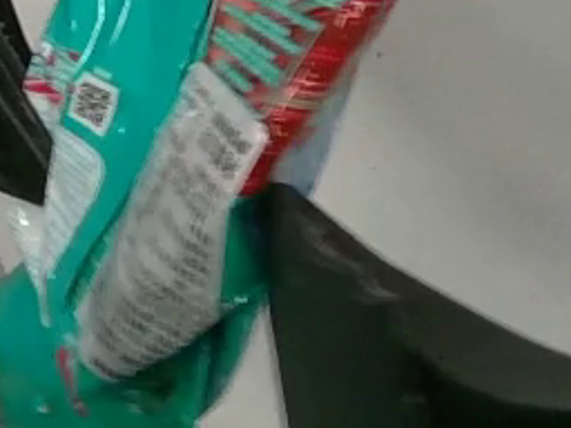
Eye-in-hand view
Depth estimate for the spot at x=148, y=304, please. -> 16.1 centimetres
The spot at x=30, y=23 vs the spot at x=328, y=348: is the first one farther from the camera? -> yes
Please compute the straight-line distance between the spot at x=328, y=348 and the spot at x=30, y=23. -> 61.8 centimetres
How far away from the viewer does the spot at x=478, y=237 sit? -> 47.1 centimetres
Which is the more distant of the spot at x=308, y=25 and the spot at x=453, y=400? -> the spot at x=308, y=25
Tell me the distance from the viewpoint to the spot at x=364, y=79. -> 51.8 centimetres
